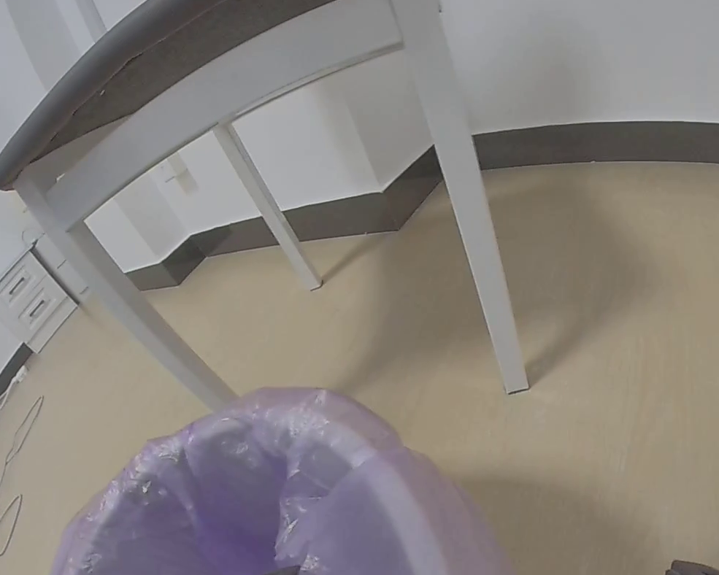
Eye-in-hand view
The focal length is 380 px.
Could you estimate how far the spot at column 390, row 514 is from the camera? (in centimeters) Roughly 10.5cm.
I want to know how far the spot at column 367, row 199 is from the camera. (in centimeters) Somewhere near 83.2cm.
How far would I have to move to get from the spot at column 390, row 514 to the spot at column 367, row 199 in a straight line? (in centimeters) Estimated: 77.0cm.
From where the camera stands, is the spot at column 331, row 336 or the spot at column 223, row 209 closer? It's the spot at column 331, row 336.
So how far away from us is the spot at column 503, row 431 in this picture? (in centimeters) Maybe 35.3cm.
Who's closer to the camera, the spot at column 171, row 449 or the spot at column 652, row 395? The spot at column 171, row 449 is closer to the camera.
